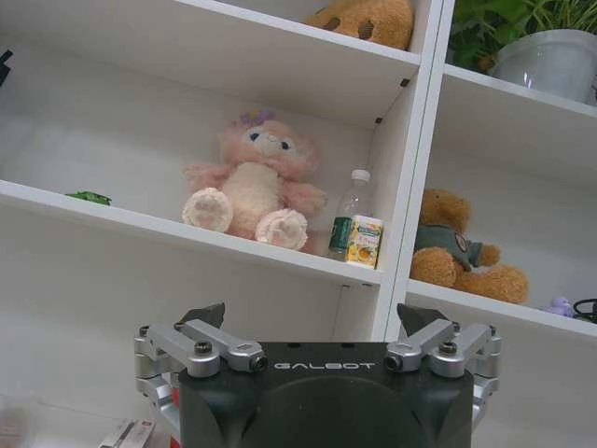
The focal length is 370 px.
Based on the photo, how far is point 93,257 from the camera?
70.0 centimetres

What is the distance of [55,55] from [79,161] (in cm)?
24.0

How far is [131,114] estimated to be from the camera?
756 millimetres

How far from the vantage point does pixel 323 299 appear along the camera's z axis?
72.9 cm

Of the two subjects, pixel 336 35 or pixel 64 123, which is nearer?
pixel 336 35

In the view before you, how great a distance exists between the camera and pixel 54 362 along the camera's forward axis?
663 mm

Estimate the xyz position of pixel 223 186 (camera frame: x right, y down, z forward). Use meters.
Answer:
(-0.118, -0.067, 0.617)

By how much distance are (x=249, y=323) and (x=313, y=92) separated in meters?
0.462

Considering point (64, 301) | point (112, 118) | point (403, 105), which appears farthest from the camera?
point (112, 118)

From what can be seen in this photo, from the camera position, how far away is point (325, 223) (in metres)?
0.739

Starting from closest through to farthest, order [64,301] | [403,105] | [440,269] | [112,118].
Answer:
[440,269]
[403,105]
[64,301]
[112,118]

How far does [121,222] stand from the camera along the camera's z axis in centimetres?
48.7

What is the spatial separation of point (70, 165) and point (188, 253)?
29.8cm

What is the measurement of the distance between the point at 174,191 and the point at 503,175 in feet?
2.340

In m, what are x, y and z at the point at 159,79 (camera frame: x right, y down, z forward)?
(-0.283, -0.310, 0.773)

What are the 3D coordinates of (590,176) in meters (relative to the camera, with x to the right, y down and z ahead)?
(0.628, -0.104, 0.767)

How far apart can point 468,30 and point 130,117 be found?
700mm

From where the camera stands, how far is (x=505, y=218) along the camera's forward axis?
79.6cm

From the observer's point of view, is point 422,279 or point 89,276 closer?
point 422,279

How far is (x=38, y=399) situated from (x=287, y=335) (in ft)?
1.510

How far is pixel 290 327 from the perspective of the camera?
0.714 metres

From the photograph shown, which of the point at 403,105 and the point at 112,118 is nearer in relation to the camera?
the point at 403,105

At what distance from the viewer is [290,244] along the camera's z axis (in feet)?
1.728
